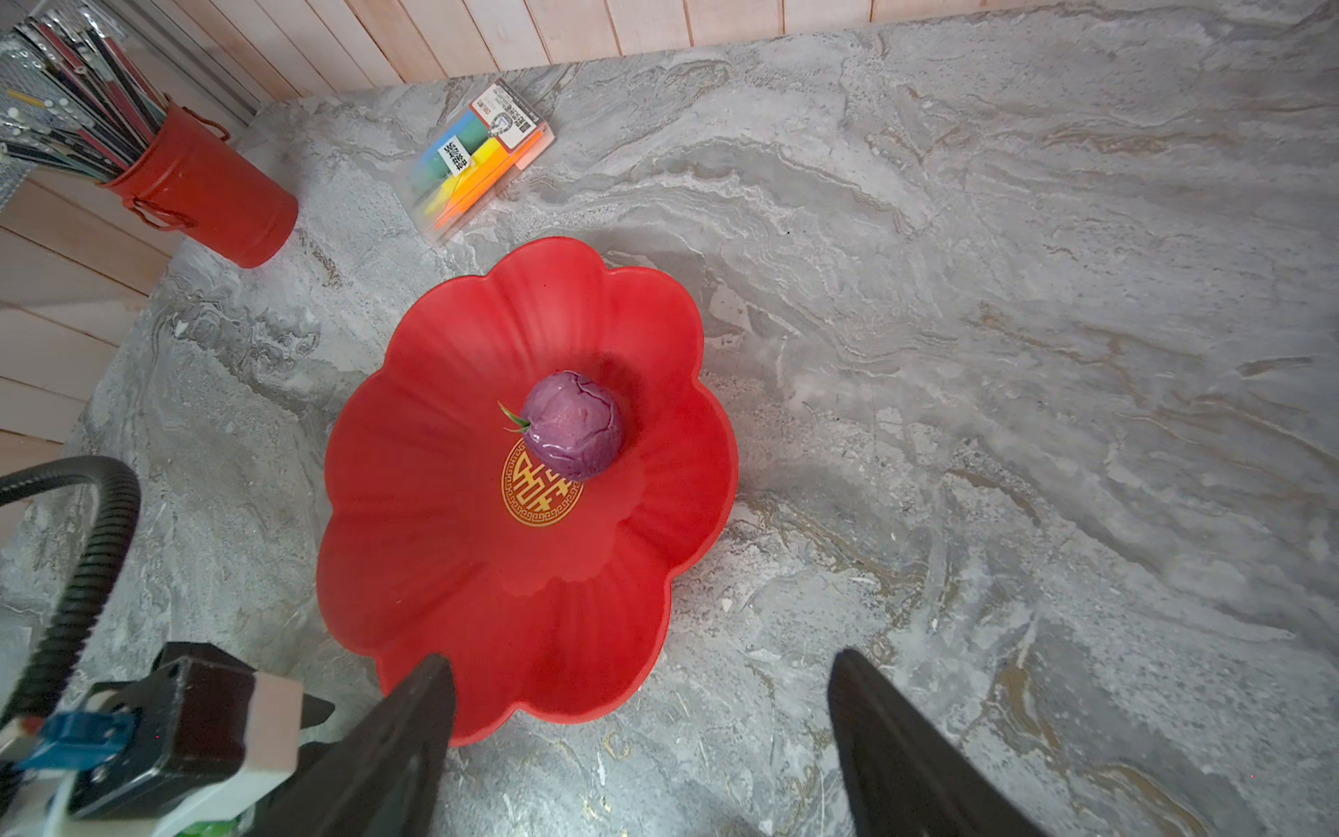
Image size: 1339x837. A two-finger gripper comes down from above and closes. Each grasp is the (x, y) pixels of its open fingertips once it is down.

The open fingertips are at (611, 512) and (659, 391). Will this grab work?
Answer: No

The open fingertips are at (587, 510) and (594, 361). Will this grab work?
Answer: Yes

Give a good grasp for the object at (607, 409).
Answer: [[544, 486], [615, 375]]

